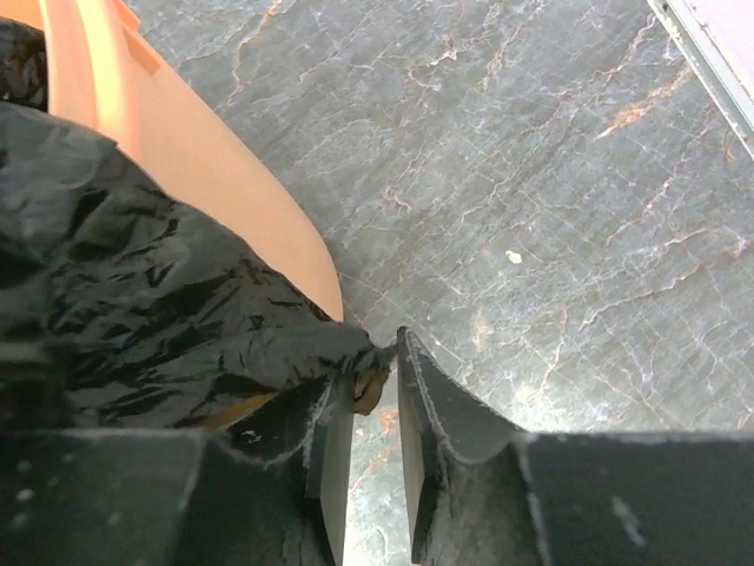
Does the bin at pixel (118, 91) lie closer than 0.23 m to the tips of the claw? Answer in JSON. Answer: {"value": true}
